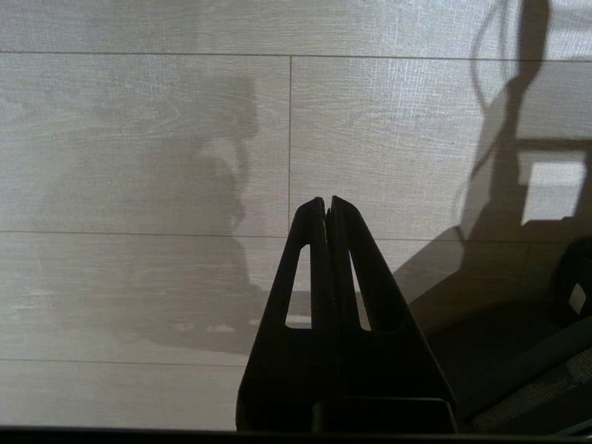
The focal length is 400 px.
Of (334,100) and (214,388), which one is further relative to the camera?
(214,388)

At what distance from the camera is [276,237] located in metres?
0.469

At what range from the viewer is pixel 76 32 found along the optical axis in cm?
38.7

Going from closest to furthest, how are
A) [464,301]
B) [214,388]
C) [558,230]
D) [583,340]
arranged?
[583,340], [558,230], [464,301], [214,388]

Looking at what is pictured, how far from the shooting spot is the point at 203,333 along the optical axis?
52.8cm

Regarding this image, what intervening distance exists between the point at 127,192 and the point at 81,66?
13.4 centimetres

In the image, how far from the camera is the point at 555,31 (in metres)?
0.379

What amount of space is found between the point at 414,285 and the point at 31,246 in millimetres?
469

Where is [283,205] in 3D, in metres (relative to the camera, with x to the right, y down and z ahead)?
(-0.013, -0.019, 0.453)

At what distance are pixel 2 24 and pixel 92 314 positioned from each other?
0.340 meters

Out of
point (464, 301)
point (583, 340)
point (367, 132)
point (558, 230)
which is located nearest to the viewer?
point (583, 340)

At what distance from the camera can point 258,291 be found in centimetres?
49.8

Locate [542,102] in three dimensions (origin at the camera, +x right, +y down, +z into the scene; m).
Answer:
(0.247, -0.120, 0.405)

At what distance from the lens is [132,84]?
405mm

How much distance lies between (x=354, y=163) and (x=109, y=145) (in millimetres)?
263

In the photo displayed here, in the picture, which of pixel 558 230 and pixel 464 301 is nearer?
pixel 558 230

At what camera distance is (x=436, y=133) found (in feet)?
1.375

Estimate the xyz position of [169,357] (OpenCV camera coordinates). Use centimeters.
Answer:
(-17.3, 18.6, 54.6)

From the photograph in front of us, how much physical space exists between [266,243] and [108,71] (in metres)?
0.244

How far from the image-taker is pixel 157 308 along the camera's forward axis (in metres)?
0.513

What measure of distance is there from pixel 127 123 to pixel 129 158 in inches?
1.49

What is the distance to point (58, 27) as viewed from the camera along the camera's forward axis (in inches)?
15.16

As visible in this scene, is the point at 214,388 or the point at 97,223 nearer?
the point at 97,223
